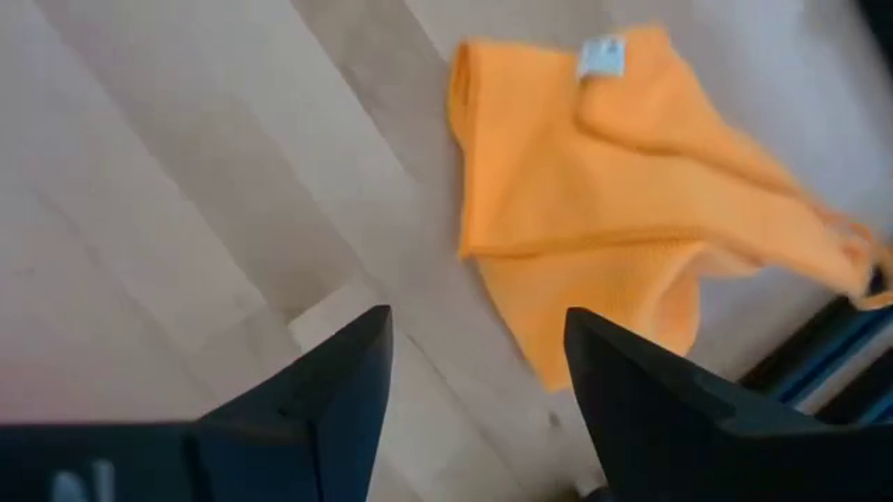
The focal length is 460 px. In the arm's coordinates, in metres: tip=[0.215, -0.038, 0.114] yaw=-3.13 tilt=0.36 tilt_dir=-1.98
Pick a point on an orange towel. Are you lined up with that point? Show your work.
Orange towel: at (631, 200)
Where the gripper would land: (428, 281)
Gap right in the picture ≈ 0.078 m
Gap up in the picture ≈ 0.039 m
Picture right, in the arm's axes = (cos(yaw), sin(yaw)) = (cos(-3.13), sin(-3.13)) = (-1.000, -0.012)
Picture up, in the arm's axes = (-sin(yaw), cos(yaw)) = (0.012, -1.000)
Move = gap right · picture right + gap up · picture up = 0.078 · (-1.000, -0.012) + 0.039 · (0.012, -1.000) = (-0.078, -0.040) m
Target = tip + move = (0.215, -0.038) + (-0.078, -0.040) = (0.137, -0.078) m
Length of the move = √((-0.078)² + (-0.040)²) = 0.088 m
Lined up (within 0.02 m)? 0.088 ≥ 0.02, so no
